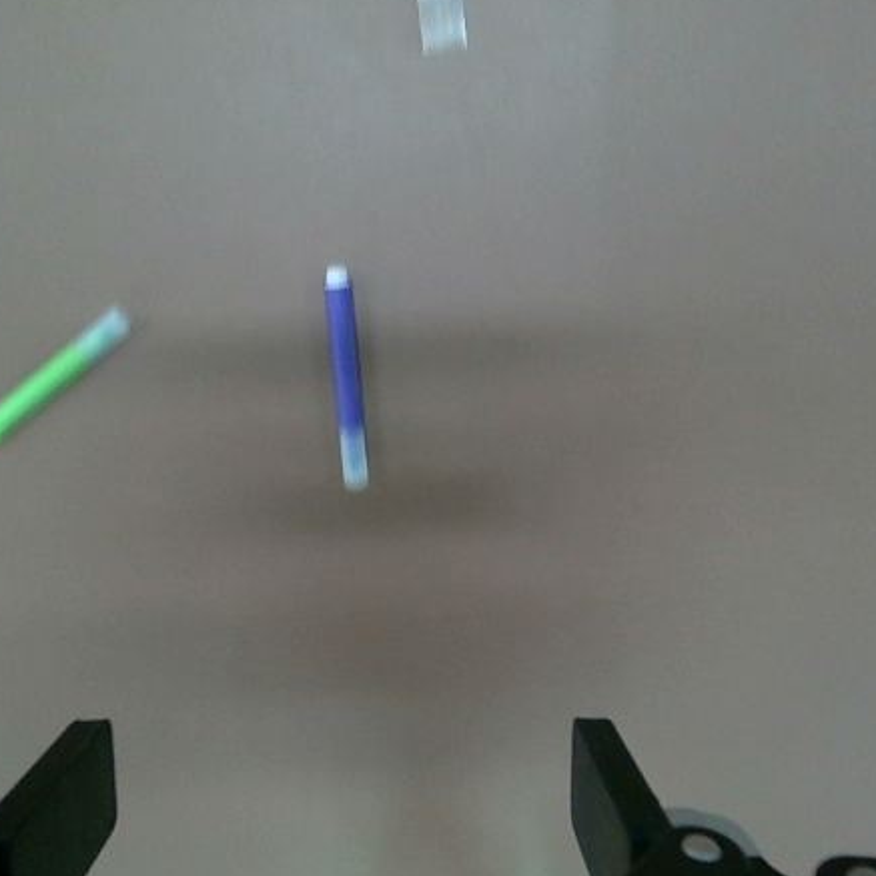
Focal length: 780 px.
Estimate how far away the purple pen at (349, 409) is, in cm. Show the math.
Physical size: about 14.3 cm
Endpoints: (336, 265), (357, 490)
Apparent size = sqrt((357 - 336)^2 + (490 - 265)^2) = 226 px
Depth = focal length * physical size / apparent size = 780 * 14.3 / 226 = 49.4 cm
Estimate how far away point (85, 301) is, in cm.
46.7
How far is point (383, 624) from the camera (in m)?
0.54
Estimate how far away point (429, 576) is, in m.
0.52
